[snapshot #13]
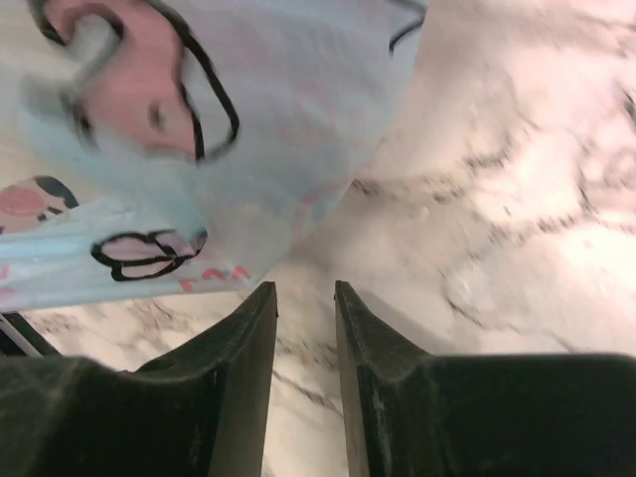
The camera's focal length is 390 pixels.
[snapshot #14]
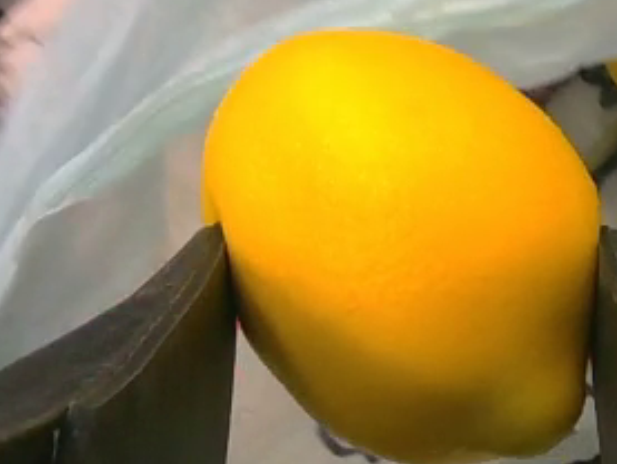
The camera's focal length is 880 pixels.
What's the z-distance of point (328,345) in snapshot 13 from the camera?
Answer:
174 mm.
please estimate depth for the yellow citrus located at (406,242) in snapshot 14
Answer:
119 mm.
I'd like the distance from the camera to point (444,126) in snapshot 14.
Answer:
124 mm.
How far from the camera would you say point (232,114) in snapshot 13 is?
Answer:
101 mm.
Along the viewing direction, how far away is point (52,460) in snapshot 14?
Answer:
76 mm.
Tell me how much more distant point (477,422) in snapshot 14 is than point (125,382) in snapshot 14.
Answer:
30 mm.
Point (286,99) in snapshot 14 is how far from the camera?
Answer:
132 mm.
